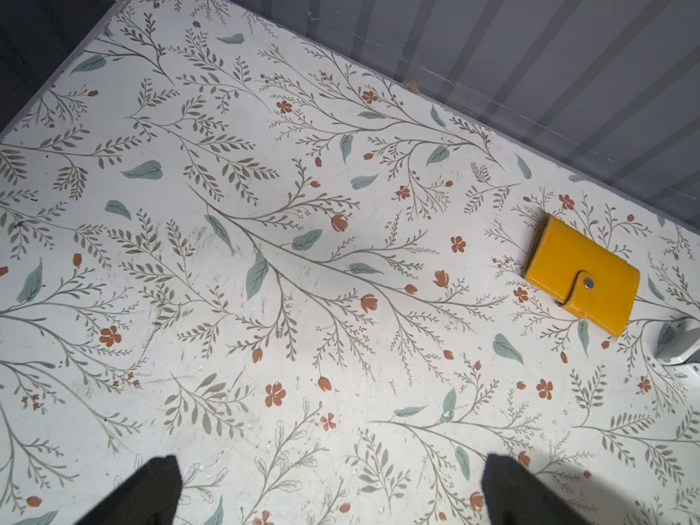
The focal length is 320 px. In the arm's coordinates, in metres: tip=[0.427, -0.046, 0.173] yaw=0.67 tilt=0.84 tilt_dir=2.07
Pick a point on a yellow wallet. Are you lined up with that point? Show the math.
Yellow wallet: pixel (592, 282)
Where the gripper would land if it went straight down: (288, 438)
Error right in the image: about 0.277 m
Error up in the image: about 0.124 m
Image right, in the arm's axes = (cos(yaw), sin(yaw)) = (cos(0.67), sin(0.67)) = (0.784, 0.621)
Image up, in the arm's axes = (-sin(yaw), cos(yaw)) = (-0.621, 0.784)
Move = error right * image right + error up * image up = 0.277 * (0.784, 0.621) + 0.124 * (-0.621, 0.784) = (0.140, 0.269) m
Goal = tip + move = (0.427, -0.046) + (0.140, 0.269) = (0.567, 0.223) m
Distance to move = sqrt(0.140^2 + 0.269^2) = 0.303 m
Lined up (within 0.02 m)? 0.303 >= 0.02, so no
